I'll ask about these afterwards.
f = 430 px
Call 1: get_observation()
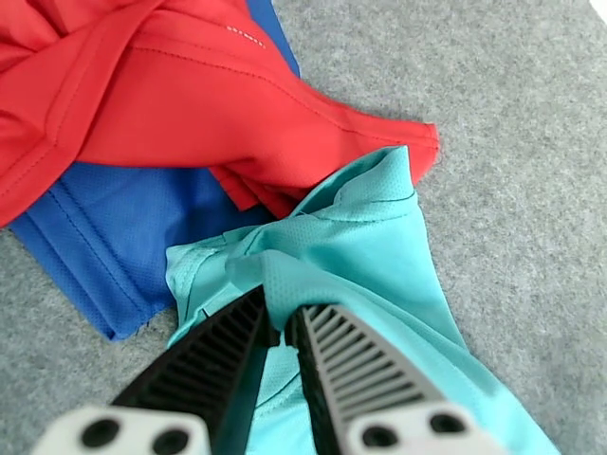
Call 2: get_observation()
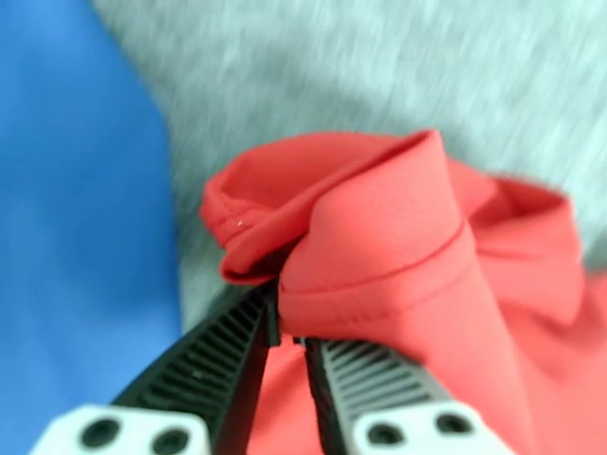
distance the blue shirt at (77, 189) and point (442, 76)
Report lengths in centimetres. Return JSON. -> {"value_cm": 13.2}
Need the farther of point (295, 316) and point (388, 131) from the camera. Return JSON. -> {"value": "point (388, 131)"}
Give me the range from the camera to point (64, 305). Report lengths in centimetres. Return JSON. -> {"value_cm": 13.7}
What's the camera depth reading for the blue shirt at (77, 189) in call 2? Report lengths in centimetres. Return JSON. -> {"value_cm": 13.6}
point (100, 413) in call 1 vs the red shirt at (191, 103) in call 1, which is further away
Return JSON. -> {"value": "red shirt at (191, 103) in call 1"}
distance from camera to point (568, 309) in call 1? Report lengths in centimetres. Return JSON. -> {"value_cm": 25.7}
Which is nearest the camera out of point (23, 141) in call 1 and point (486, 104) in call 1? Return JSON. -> {"value": "point (23, 141) in call 1"}
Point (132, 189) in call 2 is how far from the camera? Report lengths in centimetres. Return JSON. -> {"value_cm": 14.0}
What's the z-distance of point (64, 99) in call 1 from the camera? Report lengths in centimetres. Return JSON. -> {"value_cm": 15.9}
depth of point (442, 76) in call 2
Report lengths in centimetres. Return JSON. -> {"value_cm": 15.9}
